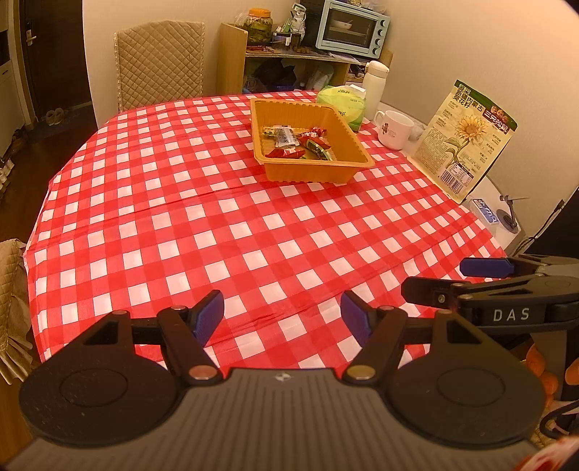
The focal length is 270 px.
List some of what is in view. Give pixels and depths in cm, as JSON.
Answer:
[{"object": "table", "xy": [152, 203], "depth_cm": 41.3}]

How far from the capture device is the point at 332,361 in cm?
29.1

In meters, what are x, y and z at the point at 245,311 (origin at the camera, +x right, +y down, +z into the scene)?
(-0.045, 0.101, 0.318)

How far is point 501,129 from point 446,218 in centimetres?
26.6

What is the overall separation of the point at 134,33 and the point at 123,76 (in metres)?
0.215

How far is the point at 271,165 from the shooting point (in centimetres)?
44.5

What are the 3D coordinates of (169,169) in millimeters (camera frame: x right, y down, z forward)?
(-214, -113, 475)

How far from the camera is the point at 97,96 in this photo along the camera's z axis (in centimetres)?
108.8

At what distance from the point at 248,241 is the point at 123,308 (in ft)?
0.663

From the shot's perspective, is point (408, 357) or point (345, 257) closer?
point (408, 357)

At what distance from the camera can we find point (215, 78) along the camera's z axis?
4.479ft

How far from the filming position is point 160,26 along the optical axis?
2.855ft

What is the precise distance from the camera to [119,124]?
0.571 meters

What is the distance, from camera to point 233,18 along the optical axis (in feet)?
3.662

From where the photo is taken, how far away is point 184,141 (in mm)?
546

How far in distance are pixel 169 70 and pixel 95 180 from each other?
2.994 feet

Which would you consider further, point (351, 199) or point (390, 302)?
point (351, 199)

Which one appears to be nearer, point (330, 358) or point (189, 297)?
point (330, 358)
